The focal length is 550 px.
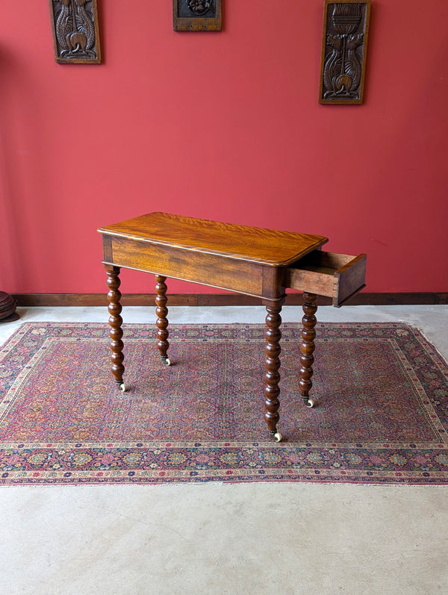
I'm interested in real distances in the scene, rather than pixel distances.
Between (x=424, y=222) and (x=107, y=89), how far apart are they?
2.39 m

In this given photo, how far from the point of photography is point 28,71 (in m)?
3.67

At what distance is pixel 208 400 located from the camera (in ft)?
9.43

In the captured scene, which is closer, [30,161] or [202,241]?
[202,241]

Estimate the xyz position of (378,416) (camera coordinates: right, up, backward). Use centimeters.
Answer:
(76, -59, -271)

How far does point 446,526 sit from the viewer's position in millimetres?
2043

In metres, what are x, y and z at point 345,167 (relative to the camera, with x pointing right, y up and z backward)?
(0.84, 0.90, -3.84)

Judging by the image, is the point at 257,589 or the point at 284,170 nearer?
the point at 257,589

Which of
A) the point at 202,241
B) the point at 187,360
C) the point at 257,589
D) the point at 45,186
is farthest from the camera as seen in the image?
the point at 45,186

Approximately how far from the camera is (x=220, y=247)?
237 centimetres

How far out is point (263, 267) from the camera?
222cm

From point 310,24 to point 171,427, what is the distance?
2.66 m

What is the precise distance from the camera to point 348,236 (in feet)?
13.0

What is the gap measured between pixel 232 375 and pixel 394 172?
1882 millimetres

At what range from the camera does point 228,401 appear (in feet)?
9.41

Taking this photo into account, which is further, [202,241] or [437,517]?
[202,241]

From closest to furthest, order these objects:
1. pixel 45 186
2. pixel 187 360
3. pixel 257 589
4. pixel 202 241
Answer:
pixel 257 589, pixel 202 241, pixel 187 360, pixel 45 186

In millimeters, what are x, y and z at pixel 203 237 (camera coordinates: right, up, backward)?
(-94, 273, -2533)

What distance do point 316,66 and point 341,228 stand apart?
1098mm

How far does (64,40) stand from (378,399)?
9.65 feet

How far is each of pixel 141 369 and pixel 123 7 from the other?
2.31 metres

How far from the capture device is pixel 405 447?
2486mm

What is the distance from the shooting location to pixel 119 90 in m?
3.70
